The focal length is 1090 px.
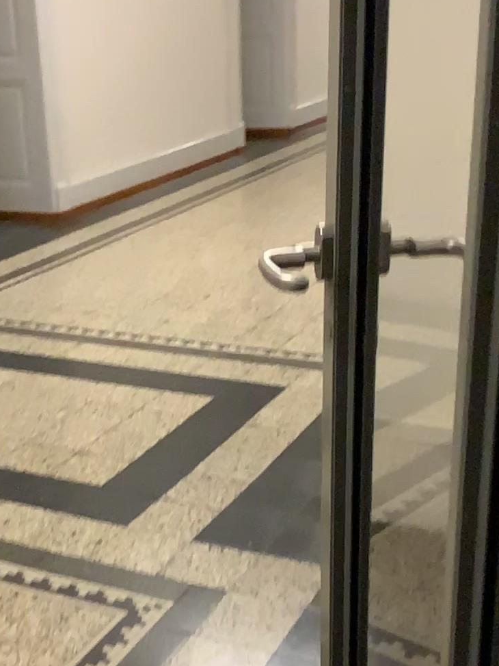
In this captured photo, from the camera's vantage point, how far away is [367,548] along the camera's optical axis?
7.20 ft

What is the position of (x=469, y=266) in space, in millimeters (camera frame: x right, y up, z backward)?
(188, 56, -966)

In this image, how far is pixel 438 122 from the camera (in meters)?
2.71

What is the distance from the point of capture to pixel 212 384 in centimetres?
401

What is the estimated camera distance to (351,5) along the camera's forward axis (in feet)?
3.82

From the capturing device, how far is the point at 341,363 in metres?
1.38

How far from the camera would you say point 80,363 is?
4.25 meters

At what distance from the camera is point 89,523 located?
2.96 m

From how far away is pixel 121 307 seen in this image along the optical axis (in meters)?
4.98

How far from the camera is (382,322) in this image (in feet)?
9.61

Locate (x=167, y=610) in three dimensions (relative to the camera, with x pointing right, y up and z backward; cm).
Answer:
(-19, -65, -252)
